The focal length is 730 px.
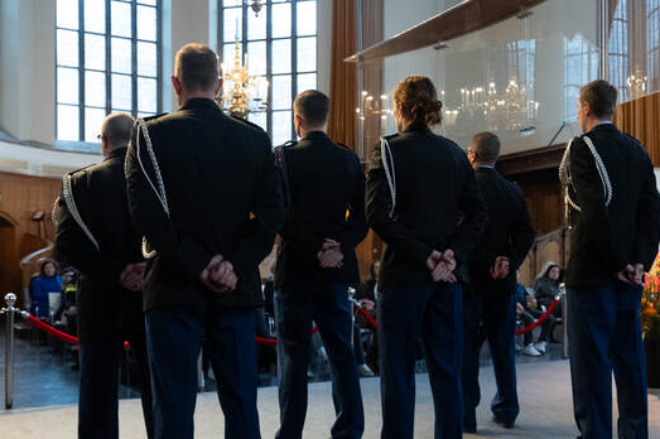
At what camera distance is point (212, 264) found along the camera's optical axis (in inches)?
87.6

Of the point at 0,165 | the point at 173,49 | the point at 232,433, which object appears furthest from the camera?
the point at 173,49

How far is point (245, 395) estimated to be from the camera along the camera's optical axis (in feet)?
7.72

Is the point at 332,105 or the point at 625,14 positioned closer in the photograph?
the point at 625,14

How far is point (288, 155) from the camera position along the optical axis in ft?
10.9

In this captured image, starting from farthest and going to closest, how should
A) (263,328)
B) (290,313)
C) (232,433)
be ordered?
(263,328) > (290,313) > (232,433)

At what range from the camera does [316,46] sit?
1719cm

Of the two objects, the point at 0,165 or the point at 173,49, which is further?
the point at 173,49

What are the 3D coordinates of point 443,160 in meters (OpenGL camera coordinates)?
(0.44, 0.23, -2.89)

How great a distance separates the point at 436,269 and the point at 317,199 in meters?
0.79

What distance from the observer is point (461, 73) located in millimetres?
4286

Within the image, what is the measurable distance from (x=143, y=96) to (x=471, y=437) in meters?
15.0

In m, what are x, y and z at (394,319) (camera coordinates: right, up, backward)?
(0.25, -0.38, -2.79)

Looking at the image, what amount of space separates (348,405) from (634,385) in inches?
53.6

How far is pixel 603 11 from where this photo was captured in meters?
3.65

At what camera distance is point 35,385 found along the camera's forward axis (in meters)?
5.88

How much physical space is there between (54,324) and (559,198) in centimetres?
836

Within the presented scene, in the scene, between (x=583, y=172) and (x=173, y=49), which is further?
(x=173, y=49)

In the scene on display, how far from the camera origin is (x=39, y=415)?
4344mm

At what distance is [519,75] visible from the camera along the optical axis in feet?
13.1

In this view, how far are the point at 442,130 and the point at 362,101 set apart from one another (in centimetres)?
64

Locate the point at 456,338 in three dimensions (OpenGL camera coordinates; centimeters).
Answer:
(49, -47, -286)

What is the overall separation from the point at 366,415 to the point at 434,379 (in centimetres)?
169
